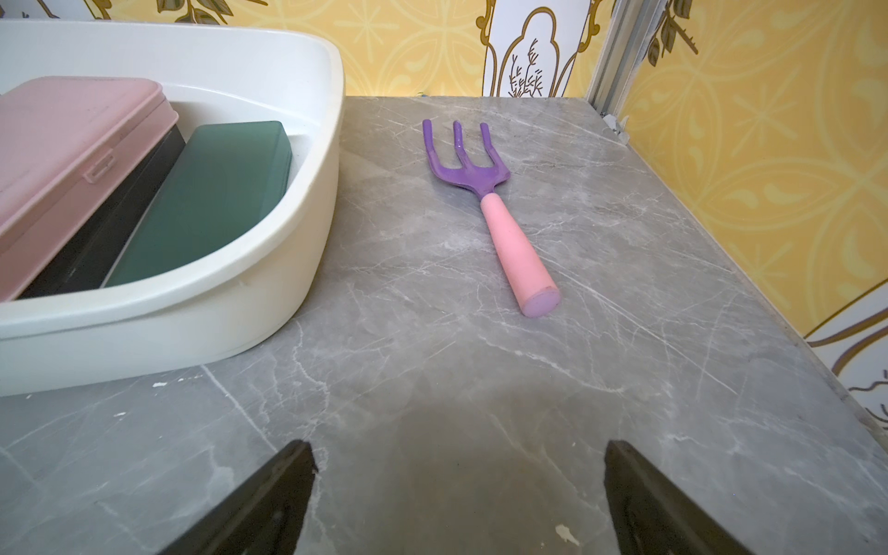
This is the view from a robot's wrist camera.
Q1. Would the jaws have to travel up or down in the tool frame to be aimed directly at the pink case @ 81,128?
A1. up

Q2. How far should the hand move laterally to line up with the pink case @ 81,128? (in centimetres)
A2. left: 23.5 cm

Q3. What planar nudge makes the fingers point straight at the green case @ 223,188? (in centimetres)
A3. left: 16.0 cm, up: 4.4 cm

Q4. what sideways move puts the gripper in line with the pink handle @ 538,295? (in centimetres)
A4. right: 5.2 cm

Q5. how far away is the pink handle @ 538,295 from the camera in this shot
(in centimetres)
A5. 19.0 cm

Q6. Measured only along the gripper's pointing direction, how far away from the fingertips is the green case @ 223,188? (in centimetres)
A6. 15.6 cm

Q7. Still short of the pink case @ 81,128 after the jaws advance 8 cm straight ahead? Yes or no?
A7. yes

